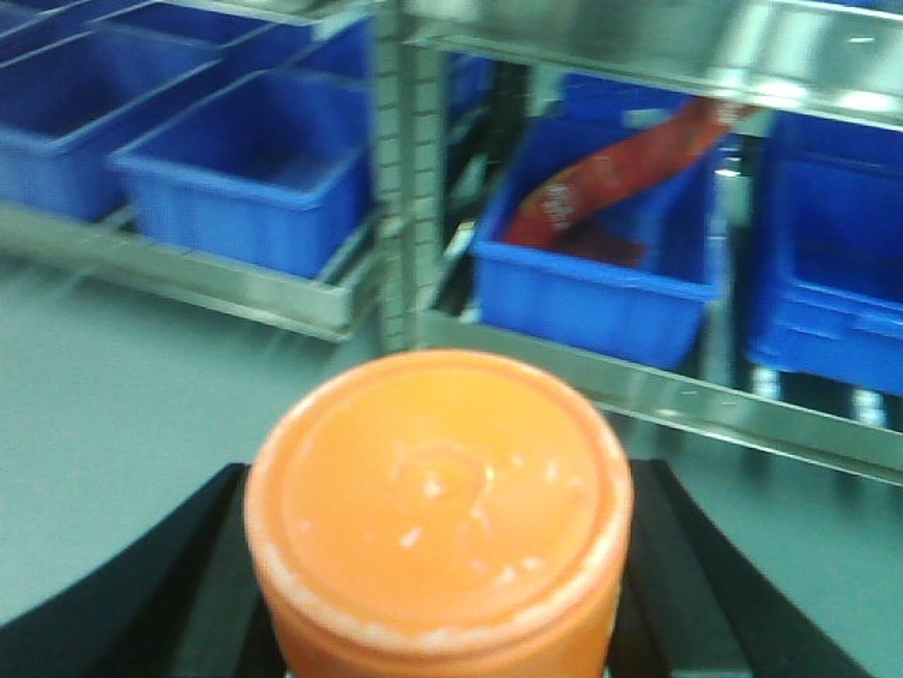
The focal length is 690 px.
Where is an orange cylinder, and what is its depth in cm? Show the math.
Pixel: (439, 495)
Edge pixels: (244, 513), (631, 513)
Size in pixels = 631 − 244 = 387 px
True size ≈ 4.9 cm
Distance = focal length × true size / size in pixels = 690 × 4.9 / 387 = 8.7 cm
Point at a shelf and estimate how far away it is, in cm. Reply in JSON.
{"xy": [607, 383], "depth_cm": 114.3}
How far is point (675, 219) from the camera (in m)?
1.437
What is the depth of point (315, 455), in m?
0.096
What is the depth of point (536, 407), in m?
0.103
